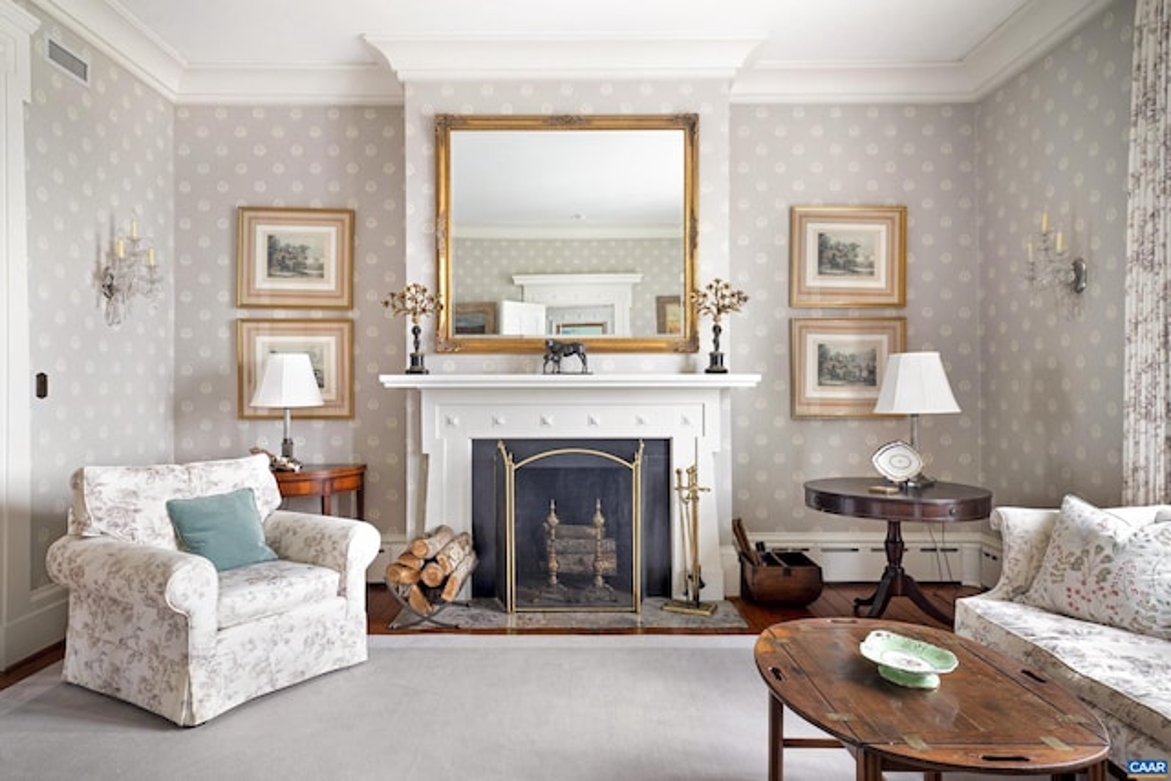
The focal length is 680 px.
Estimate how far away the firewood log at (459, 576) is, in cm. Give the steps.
Edge pixels: (474, 551), (443, 601)
True size ≈ 31.4 cm
Size in pixels = √((474 - 443)² + (601 - 551)²) = 59 px
Depth = focal length × true size / size in pixels = 680 × 31.4 / 59 = 361.9 cm
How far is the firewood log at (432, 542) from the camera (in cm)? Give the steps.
Edge pixels: (415, 557), (449, 526)
True size ≈ 24.2 cm
Size in pixels = √((449 - 415)² + (557 - 526)²) = 46 px
Depth = focal length × true size / size in pixels = 680 × 24.2 / 46 = 357.7 cm
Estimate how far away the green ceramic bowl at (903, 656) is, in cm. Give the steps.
Edge pixels: (860, 642), (954, 670)
True size ≈ 26.6 cm
Size in pixels = √((954 - 860)² + (670 - 642)²) = 98 px
Depth = focal length × true size / size in pixels = 680 × 26.6 / 98 = 184.6 cm
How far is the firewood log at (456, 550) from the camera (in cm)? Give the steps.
Edge pixels: (470, 535), (440, 566)
True size ≈ 23.3 cm
Size in pixels = √((470 - 440)² + (566 - 535)²) = 43 px
Depth = focal length × true size / size in pixels = 680 × 23.3 / 43 = 368.5 cm
